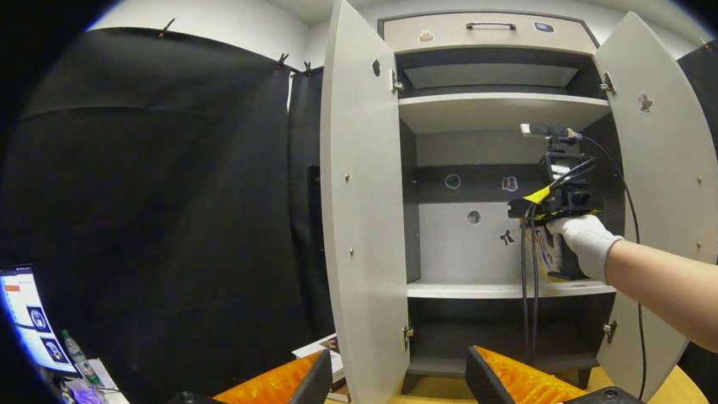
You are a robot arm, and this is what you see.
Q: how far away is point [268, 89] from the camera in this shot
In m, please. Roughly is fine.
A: 0.94
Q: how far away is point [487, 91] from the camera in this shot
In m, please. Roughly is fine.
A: 0.59
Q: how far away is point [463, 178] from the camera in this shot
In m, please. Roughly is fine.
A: 0.65
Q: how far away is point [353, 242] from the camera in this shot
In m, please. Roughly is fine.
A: 0.30
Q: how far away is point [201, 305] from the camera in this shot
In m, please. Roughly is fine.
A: 0.68
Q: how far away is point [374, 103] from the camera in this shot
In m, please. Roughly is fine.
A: 0.37
